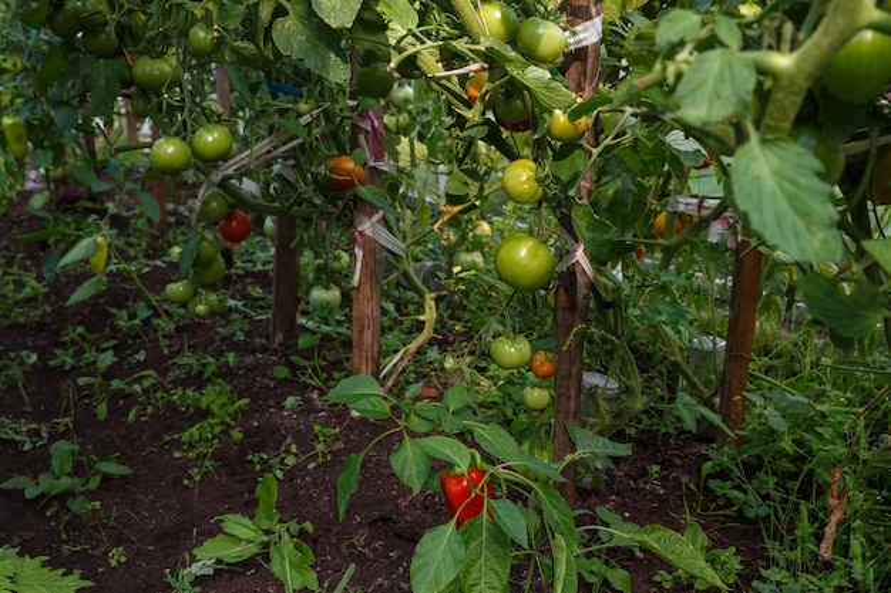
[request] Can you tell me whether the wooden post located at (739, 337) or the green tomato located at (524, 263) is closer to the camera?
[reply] Closer: the green tomato
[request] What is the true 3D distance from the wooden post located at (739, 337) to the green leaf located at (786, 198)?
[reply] Around 94 cm.
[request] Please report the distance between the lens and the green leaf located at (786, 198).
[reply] The camera is 86 cm from the green leaf located at (786, 198).
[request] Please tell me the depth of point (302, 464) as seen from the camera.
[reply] Close to 193 cm.
